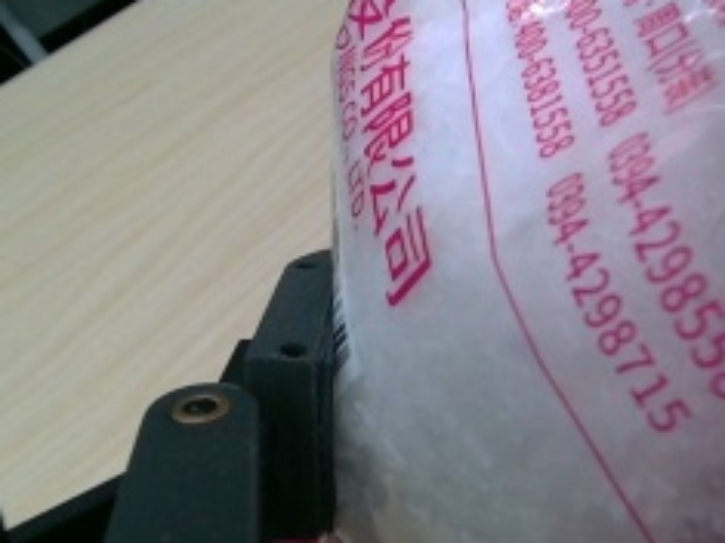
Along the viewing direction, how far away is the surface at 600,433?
0.064 metres

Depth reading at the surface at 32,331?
0.271 metres

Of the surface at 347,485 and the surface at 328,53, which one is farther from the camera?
the surface at 328,53

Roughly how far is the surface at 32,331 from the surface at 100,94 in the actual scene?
0.171 metres

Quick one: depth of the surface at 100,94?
0.388 metres

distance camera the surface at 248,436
0.069 metres

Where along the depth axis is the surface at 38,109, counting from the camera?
0.400 metres

